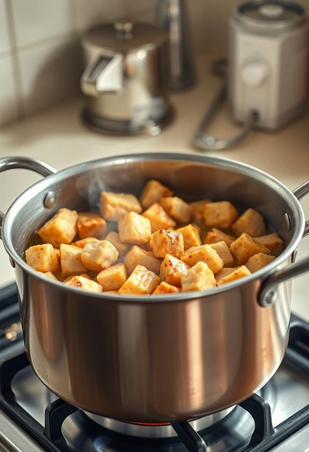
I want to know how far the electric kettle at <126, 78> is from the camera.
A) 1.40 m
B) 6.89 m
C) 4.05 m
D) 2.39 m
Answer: A
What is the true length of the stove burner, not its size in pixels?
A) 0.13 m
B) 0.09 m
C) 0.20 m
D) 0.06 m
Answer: A
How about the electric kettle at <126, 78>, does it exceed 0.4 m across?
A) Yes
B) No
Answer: B
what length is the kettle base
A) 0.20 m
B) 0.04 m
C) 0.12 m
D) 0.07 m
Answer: C
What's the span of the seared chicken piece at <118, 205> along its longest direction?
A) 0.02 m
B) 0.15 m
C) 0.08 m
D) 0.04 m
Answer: D
